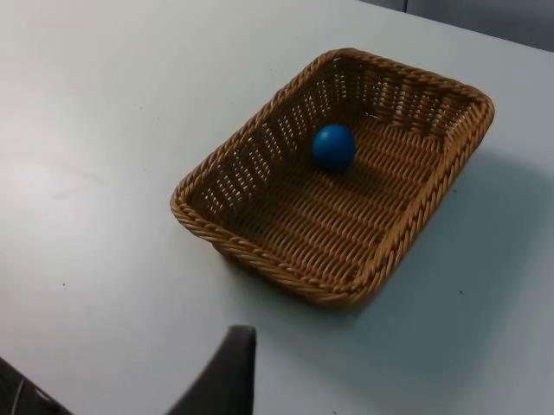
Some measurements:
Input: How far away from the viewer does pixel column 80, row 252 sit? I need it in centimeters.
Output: 50
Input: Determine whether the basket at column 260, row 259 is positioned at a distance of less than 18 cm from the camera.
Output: nope
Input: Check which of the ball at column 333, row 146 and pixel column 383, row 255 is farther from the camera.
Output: ball at column 333, row 146
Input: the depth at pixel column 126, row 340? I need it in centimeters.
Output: 44
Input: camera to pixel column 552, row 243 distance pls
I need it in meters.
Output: 0.49
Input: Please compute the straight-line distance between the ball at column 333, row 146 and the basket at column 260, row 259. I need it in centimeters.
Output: 15
